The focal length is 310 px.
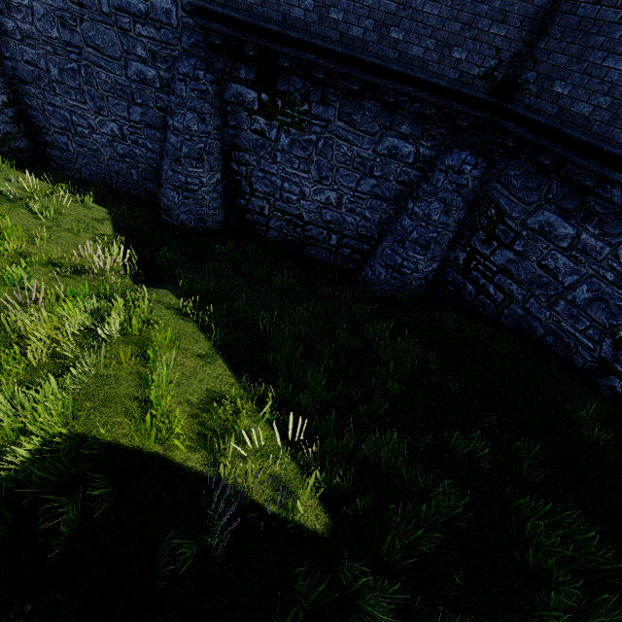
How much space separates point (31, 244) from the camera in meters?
8.63

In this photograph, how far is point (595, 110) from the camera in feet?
20.1

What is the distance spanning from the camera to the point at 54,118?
1181cm

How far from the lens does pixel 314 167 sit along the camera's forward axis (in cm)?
1027

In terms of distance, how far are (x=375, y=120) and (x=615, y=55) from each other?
196 inches

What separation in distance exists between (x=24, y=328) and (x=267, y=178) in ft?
26.8

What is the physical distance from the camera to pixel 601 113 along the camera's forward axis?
19.9ft

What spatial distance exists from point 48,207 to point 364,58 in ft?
35.4

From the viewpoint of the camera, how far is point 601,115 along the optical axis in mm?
6066

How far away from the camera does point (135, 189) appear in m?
12.9

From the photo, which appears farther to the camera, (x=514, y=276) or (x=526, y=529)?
(x=514, y=276)

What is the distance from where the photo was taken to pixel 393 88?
8.02 m

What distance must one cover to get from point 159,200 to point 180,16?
234 inches

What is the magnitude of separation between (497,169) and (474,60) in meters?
2.54

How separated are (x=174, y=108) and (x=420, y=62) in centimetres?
717

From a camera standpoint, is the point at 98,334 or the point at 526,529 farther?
the point at 98,334

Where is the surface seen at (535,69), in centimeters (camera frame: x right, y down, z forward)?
(491, -527, 679)

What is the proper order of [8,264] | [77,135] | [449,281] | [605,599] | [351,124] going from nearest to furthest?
[605,599]
[8,264]
[351,124]
[449,281]
[77,135]

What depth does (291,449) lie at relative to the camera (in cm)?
512

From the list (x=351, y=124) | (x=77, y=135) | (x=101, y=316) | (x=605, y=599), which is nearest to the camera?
(x=605, y=599)

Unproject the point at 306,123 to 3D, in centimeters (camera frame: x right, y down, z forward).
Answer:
(-13, -571, 950)

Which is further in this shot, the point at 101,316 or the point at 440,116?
the point at 440,116

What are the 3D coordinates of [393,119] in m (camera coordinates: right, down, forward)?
(2.32, -5.42, 8.78)
